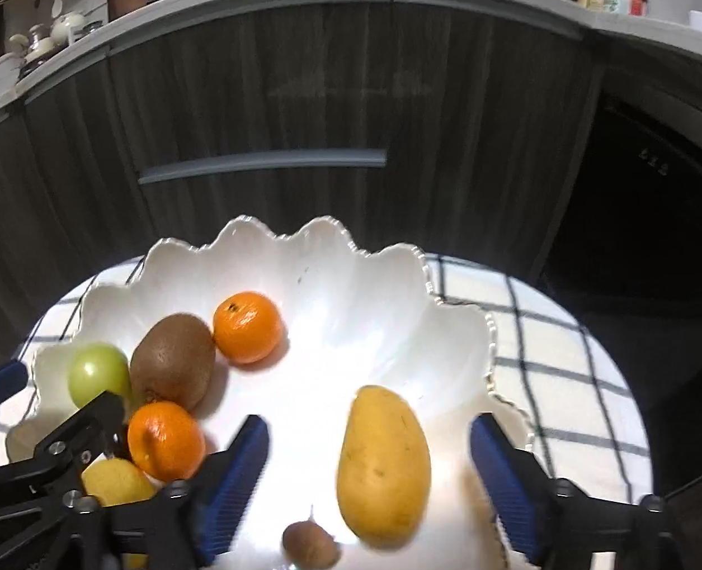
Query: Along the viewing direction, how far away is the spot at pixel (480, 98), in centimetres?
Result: around 55.1 centimetres
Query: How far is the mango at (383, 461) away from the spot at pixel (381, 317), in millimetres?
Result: around 98 millimetres
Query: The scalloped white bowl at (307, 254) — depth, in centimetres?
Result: around 24.0 centimetres
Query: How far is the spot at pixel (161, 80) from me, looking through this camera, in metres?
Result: around 0.544 metres
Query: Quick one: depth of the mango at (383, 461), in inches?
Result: around 5.1 inches
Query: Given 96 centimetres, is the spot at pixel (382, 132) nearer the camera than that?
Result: yes
